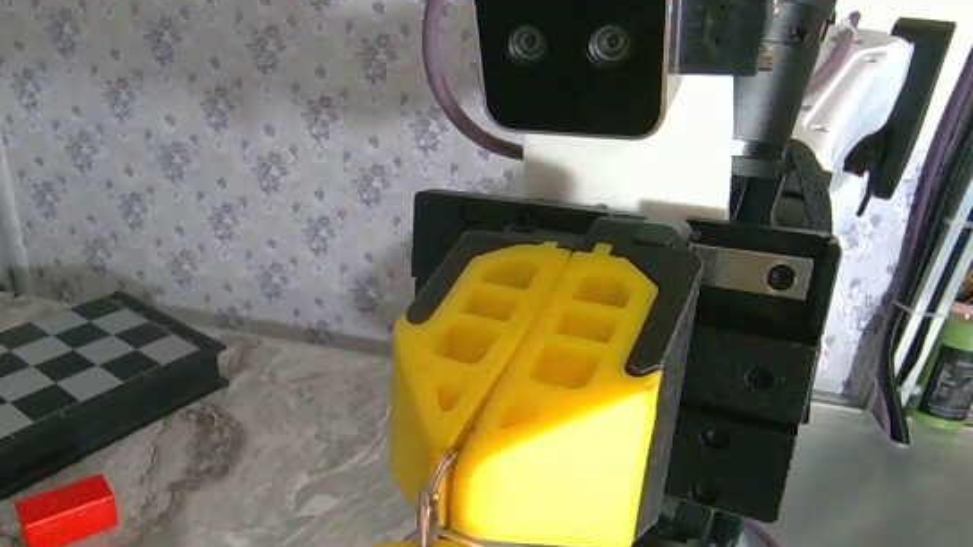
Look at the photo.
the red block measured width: 1.4 inches
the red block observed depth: 18.8 inches
